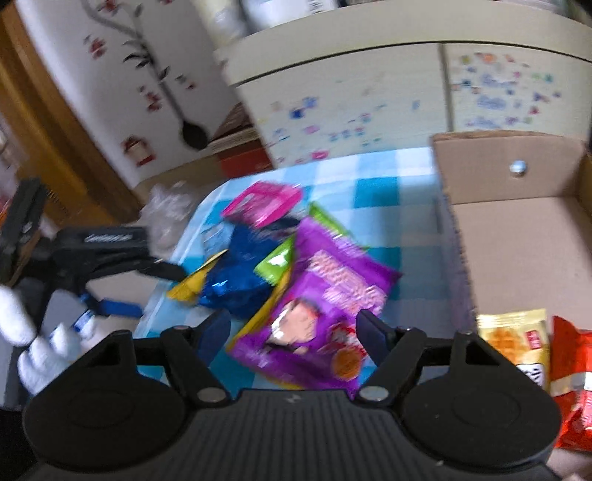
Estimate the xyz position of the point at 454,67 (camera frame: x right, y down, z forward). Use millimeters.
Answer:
(189, -212, 228)

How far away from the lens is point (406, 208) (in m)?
0.27

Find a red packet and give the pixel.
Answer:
(573, 370)

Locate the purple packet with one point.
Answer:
[322,314]

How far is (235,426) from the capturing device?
0.149ft

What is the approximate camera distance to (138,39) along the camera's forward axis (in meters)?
0.63

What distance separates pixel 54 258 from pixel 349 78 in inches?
13.70

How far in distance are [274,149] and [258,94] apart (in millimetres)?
90

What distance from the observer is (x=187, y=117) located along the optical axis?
878mm

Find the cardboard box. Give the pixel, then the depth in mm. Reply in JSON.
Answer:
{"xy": [518, 236], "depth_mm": 186}

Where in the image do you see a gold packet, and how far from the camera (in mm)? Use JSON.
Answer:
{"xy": [514, 336], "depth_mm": 129}

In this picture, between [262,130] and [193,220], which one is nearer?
[262,130]

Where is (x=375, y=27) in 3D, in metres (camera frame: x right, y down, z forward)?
(0.092, -0.245, 0.221)

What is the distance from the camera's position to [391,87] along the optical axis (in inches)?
10.86

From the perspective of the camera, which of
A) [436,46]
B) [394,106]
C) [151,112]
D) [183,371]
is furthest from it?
[151,112]

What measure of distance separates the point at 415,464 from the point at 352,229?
0.25 m

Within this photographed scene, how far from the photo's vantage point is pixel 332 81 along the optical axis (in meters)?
0.29

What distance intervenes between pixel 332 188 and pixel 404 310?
0.602 feet

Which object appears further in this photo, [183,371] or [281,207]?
[281,207]

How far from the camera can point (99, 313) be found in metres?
0.23

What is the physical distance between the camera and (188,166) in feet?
3.45
